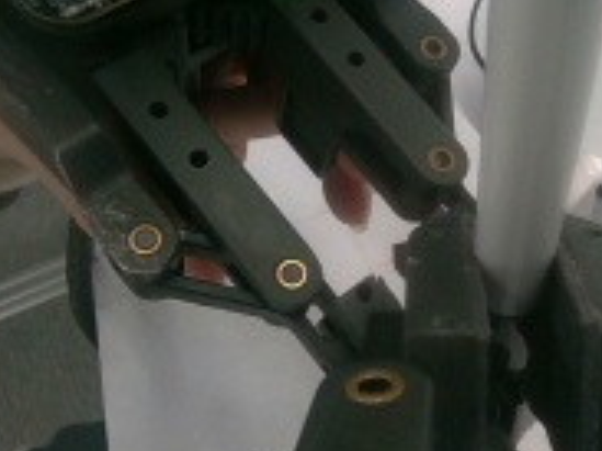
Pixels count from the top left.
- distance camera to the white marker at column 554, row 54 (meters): 0.059
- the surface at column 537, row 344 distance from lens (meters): 0.091
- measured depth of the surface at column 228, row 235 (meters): 0.122
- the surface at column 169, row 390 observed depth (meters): 0.273
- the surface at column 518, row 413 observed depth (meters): 0.098
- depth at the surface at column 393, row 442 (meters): 0.063
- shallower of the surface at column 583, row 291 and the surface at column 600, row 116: surface at column 583, row 291
